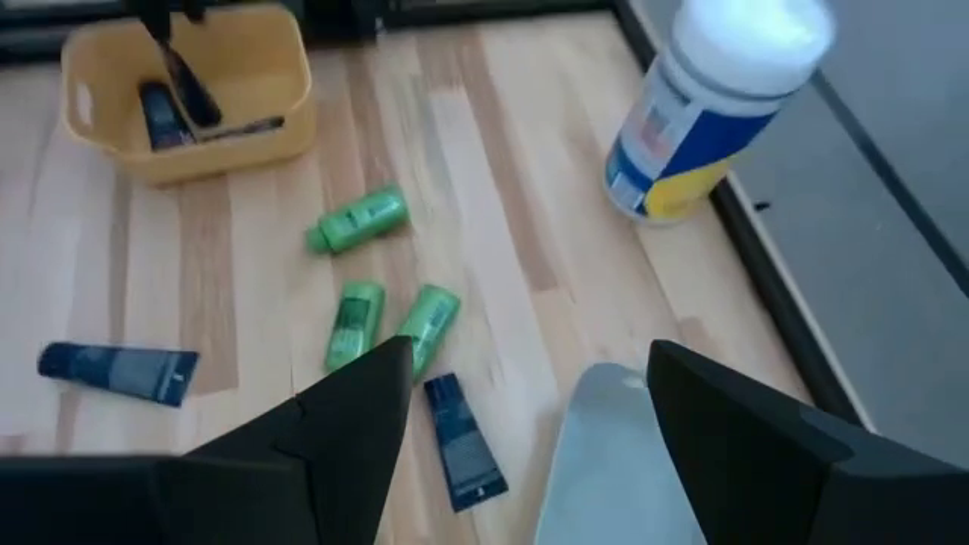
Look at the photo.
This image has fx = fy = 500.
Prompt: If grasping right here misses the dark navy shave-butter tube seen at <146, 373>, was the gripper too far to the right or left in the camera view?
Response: right

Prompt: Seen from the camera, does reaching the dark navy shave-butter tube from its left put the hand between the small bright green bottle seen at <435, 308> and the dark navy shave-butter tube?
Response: no

